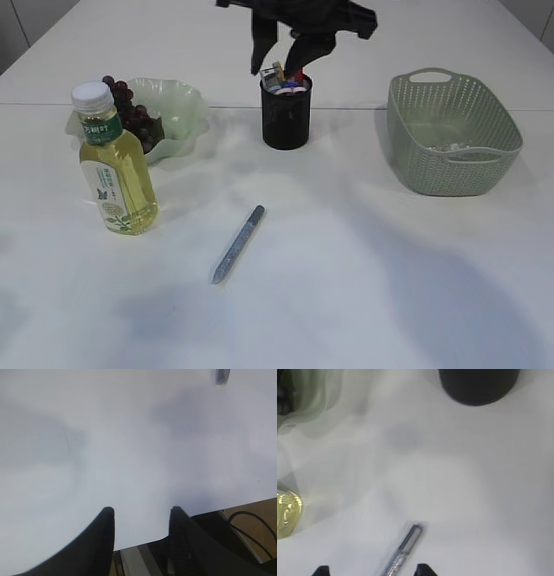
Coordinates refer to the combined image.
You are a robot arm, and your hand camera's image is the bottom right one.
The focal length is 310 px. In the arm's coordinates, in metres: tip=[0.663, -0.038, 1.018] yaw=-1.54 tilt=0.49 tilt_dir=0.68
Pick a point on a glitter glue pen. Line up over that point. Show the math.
Glitter glue pen: pixel (391, 573)
Going straight down, the gripper lands at: (431, 522)
Error right in the image ~ -0.042 m
Error up in the image ~ -0.056 m
Image right, in the arm's axes = (cos(yaw), sin(yaw)) = (cos(-1.54), sin(-1.54)) = (0.031, -1.000)
Image up, in the arm's axes = (-sin(yaw), cos(yaw)) = (1.000, 0.031)
Move = error right * image right + error up * image up = -0.042 * (0.031, -1.000) + (-0.056) * (1.000, 0.031) = (-0.057, 0.040) m
Goal = tip + move = (0.663, -0.038) + (-0.057, 0.040) = (0.606, 0.002) m
Length of the move = sqrt((-0.057)**2 + 0.040**2) = 0.070 m
Lined up already (within 0.02 m)? 0.070 >= 0.02, so no
